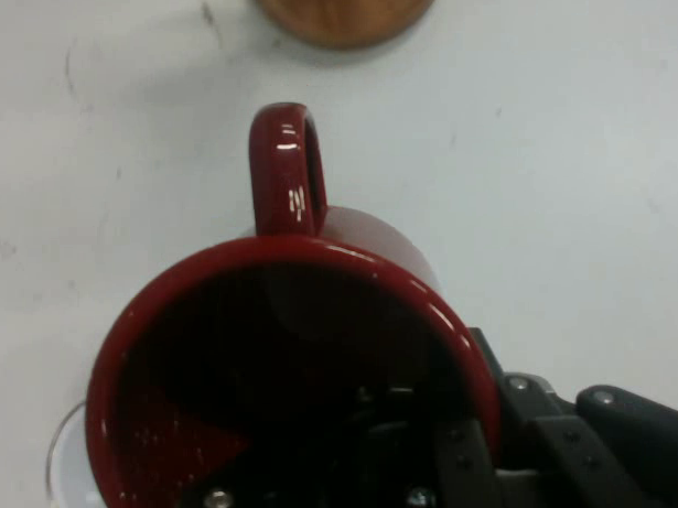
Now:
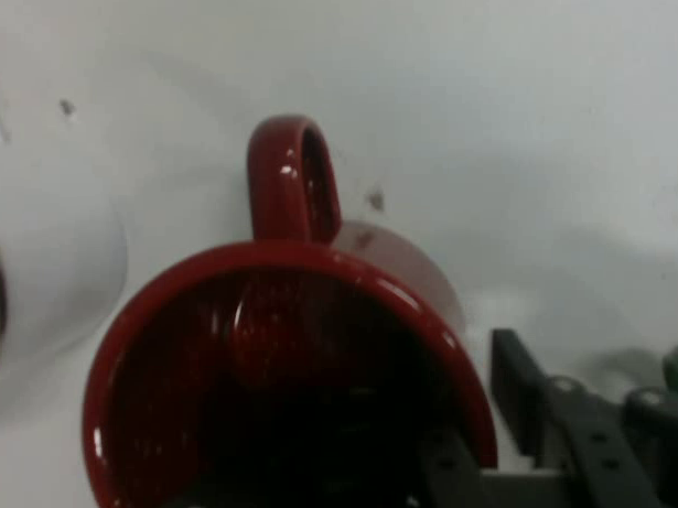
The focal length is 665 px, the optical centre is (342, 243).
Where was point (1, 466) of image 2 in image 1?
out of view
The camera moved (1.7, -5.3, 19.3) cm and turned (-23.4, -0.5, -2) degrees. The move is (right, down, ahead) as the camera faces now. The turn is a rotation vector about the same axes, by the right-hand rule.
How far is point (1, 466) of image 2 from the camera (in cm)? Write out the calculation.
Same point in image 1: out of view, so can't triangulate
Depth by eye ≈ 27.1 cm
